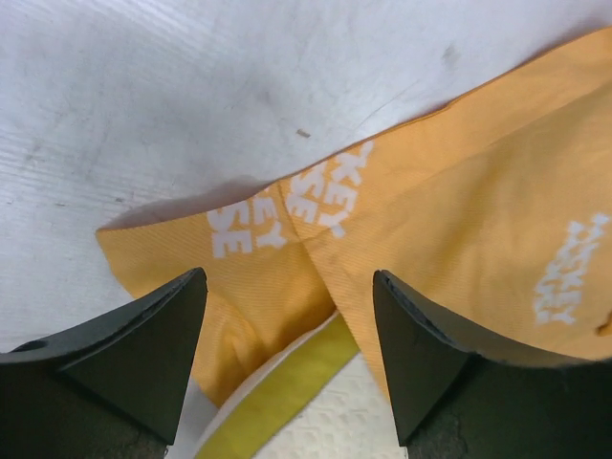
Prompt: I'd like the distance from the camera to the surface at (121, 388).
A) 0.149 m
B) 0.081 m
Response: B

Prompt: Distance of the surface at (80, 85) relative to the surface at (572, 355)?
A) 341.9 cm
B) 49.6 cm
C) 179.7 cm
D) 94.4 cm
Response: B

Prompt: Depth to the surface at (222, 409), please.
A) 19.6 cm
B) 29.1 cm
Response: B

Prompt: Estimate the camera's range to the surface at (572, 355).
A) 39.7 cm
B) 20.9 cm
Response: A

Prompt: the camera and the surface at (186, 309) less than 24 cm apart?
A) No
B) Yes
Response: B

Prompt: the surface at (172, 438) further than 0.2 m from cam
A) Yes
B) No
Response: B

